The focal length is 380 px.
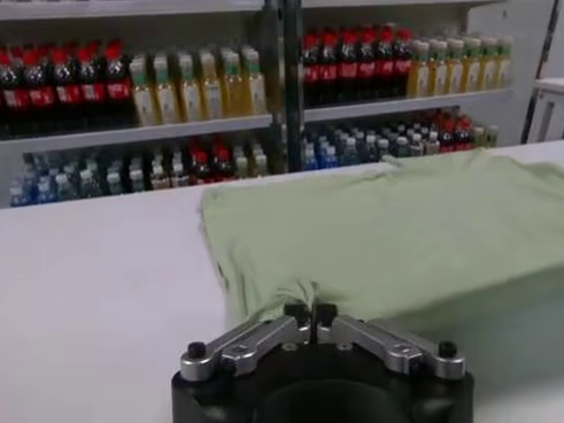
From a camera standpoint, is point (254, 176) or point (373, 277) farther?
point (254, 176)

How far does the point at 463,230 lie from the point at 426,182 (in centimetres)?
14.8

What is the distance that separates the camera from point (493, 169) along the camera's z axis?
617 mm

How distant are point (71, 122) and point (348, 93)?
92.6 cm

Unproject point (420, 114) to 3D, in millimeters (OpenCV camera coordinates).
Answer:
(609, -423, 1653)

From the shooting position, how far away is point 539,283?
14.47 inches

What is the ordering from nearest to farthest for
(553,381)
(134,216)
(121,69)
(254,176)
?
(553,381) → (134,216) → (121,69) → (254,176)

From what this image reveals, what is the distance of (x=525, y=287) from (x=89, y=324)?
1.364ft

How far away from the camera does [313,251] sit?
16.91 inches

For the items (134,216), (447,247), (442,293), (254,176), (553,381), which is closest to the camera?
(553,381)

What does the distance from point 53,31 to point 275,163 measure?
89.1 centimetres

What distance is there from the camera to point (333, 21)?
1511mm

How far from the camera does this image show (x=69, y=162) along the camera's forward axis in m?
1.335

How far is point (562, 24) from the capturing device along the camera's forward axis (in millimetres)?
2172

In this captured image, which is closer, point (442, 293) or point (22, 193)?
point (442, 293)

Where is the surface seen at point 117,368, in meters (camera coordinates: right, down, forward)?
(-0.132, 0.126, 0.303)

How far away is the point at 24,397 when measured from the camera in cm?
28.3

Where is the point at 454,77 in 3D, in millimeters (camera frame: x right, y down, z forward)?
(652, -504, 1425)

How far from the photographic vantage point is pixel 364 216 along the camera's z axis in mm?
498

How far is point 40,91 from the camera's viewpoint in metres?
1.115

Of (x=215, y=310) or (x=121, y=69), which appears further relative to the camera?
(x=121, y=69)

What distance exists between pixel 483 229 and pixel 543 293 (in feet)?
0.360

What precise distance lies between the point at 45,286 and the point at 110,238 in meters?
0.099
